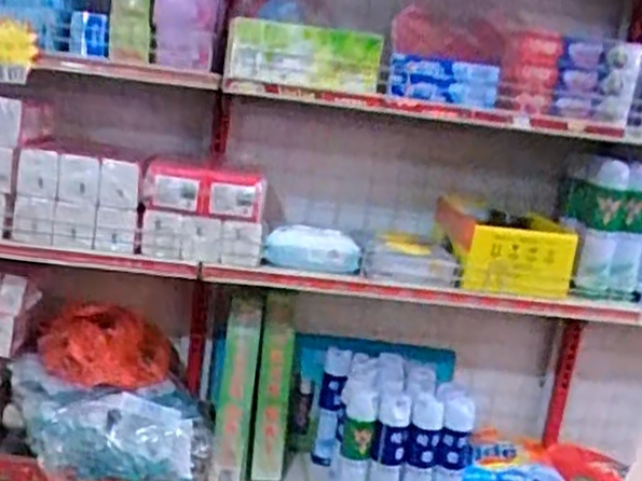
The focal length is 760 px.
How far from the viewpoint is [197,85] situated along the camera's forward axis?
133.6cm

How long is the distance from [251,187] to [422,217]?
0.499 m

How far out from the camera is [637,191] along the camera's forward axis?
5.125 feet

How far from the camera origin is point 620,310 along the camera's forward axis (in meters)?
1.550

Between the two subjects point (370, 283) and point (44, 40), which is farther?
point (370, 283)

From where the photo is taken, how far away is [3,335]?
1587 mm

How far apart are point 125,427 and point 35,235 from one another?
401mm

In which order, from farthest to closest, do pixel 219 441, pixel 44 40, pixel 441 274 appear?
pixel 219 441
pixel 441 274
pixel 44 40

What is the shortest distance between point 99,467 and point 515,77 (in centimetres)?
105.5

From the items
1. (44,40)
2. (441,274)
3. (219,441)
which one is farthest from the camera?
(219,441)

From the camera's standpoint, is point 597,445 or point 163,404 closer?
point 163,404

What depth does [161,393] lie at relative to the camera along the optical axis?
5.157 ft

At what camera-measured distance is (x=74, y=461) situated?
1.378 m

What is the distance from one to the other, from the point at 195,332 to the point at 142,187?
51.9 centimetres

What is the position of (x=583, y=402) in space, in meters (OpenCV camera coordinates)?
(0.654, 0.405, 1.923)

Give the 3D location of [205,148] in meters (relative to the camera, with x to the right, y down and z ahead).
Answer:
(-0.249, -0.198, 1.636)

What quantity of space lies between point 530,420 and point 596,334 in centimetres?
26.8

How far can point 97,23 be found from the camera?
1339 mm

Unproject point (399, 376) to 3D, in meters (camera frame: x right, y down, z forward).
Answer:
(0.172, 0.299, 1.677)

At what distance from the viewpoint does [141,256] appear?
142.8 cm

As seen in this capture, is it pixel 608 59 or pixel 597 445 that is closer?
pixel 608 59

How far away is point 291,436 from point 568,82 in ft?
3.303

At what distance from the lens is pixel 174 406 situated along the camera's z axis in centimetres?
156.1
